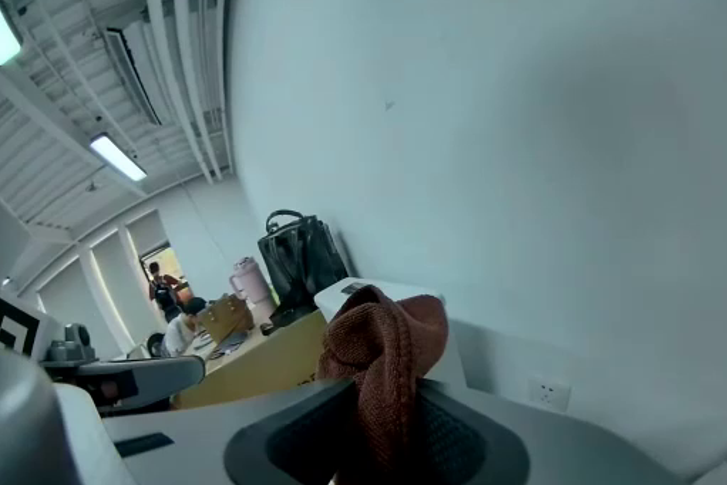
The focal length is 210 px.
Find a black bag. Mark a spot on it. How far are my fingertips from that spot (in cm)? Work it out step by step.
Where the fingertips would meet: pixel (368, 370), depth ≈ 10.7 cm
Black bag: pixel (300, 255), depth ≈ 68.3 cm
Forward = object depth - fingertip depth = 68.3 - 10.7 = 57.6 cm
Right of the fingertips ≈ -26.0 cm
Down from the fingertips ≈ -10.2 cm
Straight-line distance = √(forward² + right² + down²) = √(57.6² + (-26.0)² + (-10.2)²) = 64.0 cm
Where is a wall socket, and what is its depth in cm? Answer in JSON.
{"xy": [554, 397], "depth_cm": 32.1}
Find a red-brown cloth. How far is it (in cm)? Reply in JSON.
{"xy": [383, 344], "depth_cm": 10.2}
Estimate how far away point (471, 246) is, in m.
0.359
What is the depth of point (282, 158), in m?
0.938
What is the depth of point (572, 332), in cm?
26.1
